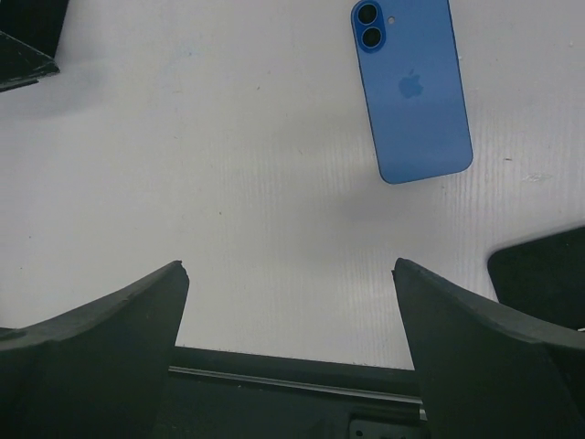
### In this image, is the spot at pixel (557,17) over 6 in away from the camera? Answer yes or no.
Yes.

### In this image, is the phone seen at (411,87) over 7.2 in away from the camera? Answer yes or no.
Yes.

### In this image, is the spot at pixel (128,148) over 8 in away from the camera? Answer yes or no.
Yes.

### In this image, is the spot at pixel (439,91) over 20 in away from the camera? Answer yes or no.
No.

